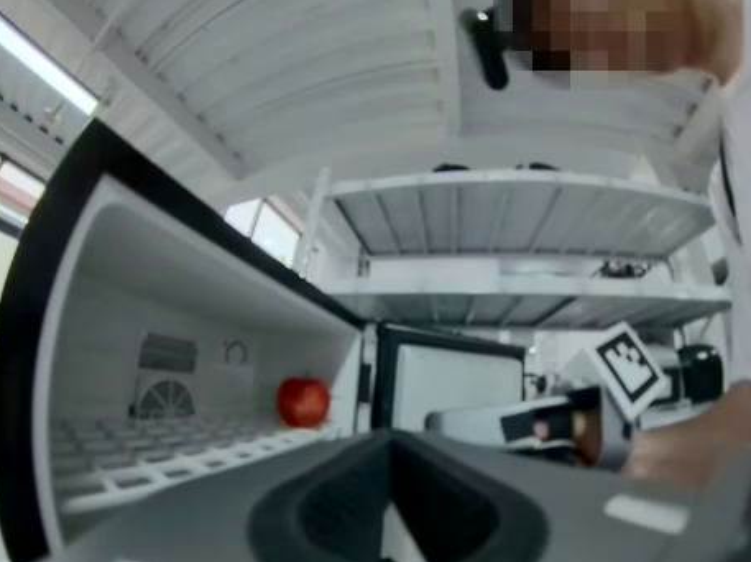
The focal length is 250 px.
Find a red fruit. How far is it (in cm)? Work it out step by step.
Position in the image: (303, 401)
Edge pixels: (276, 403), (329, 403)
Span in pixels = 329 - 276 = 53 px
Physical span: about 7.1 cm
Depth = focal length * physical span / span in pixels = 250 * 7.1 / 53 = 33.5 cm
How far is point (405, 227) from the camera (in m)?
1.149
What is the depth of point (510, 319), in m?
1.061
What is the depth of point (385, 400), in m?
0.370
